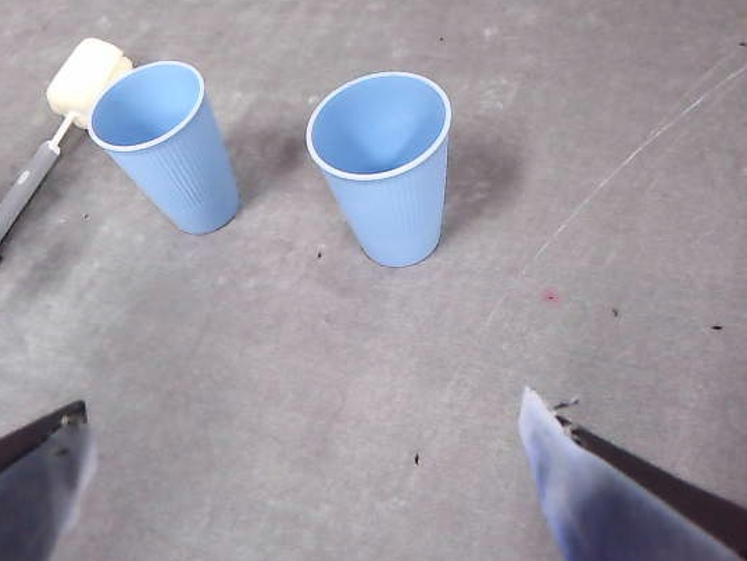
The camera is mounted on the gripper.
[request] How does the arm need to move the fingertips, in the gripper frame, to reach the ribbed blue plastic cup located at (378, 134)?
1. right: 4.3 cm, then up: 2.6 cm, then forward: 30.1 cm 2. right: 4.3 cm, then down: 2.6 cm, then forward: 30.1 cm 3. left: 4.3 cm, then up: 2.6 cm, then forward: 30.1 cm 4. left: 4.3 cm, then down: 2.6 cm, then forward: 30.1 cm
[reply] 1. right: 4.3 cm, then up: 2.6 cm, then forward: 30.1 cm
